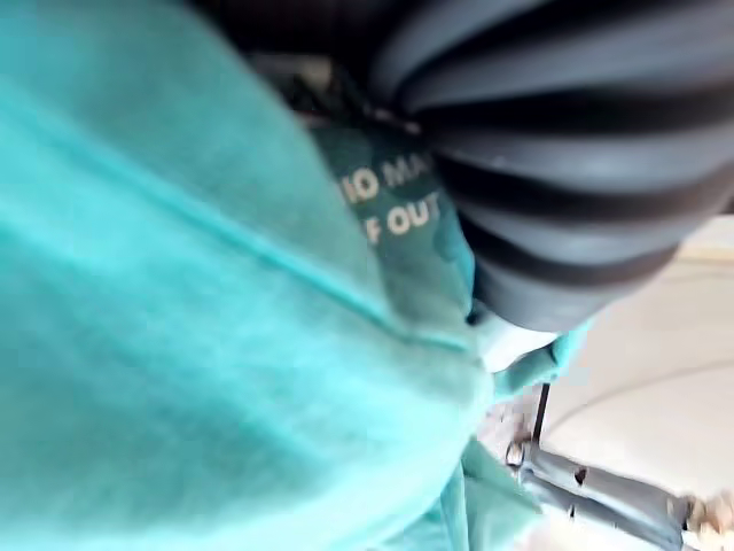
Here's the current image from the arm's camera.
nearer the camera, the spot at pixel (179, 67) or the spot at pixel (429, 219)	spot at pixel (179, 67)
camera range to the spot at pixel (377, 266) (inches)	2.4
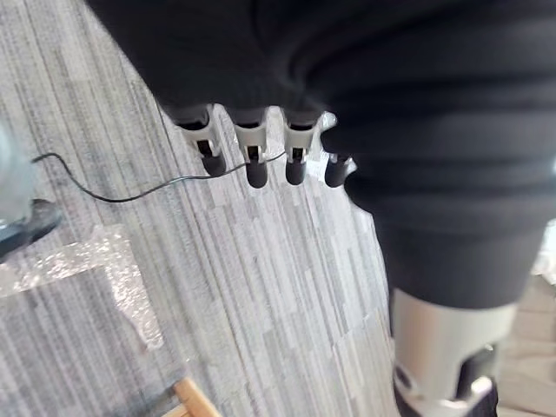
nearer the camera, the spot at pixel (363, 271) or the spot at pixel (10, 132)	spot at pixel (10, 132)
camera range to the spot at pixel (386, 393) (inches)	42.8
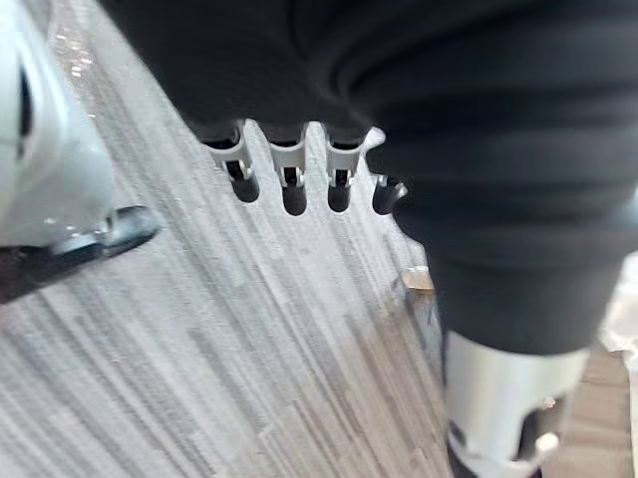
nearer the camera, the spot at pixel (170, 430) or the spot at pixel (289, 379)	spot at pixel (170, 430)
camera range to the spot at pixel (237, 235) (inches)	24.1
